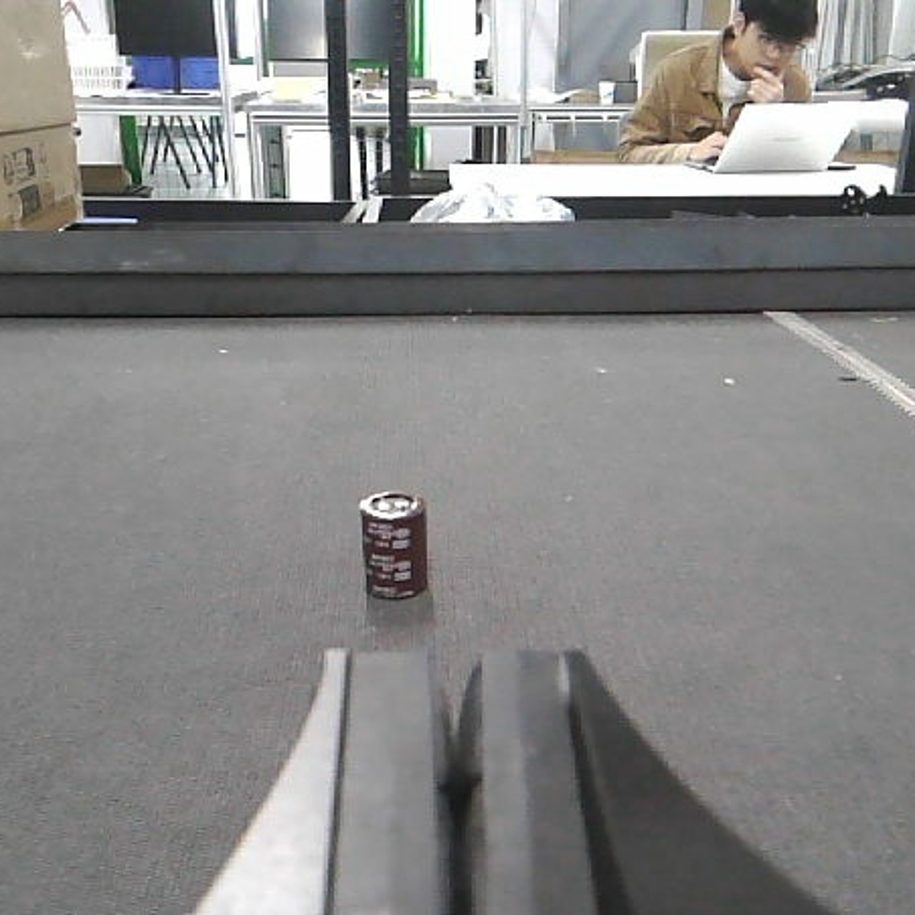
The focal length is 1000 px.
the cylindrical capacitor est. width: 2.8 cm
the cylindrical capacitor long side: 4.9 cm
the cylindrical capacitor z distance from camera: 44.3 cm
